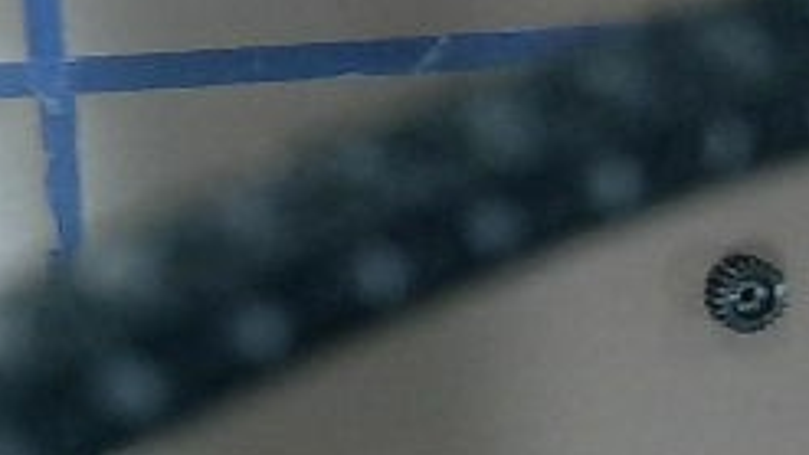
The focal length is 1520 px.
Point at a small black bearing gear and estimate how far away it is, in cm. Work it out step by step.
Location: (748, 286)
Edge pixels: (705, 292), (787, 292)
Apparent span = 787 − 705 = 82 px
Physical span ≈ 2.3 cm
Depth = focal length × physical span / apparent span = 1520 × 2.3 / 82 = 42.6 cm
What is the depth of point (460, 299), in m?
0.429
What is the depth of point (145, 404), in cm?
14.9
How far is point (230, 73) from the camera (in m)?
0.412
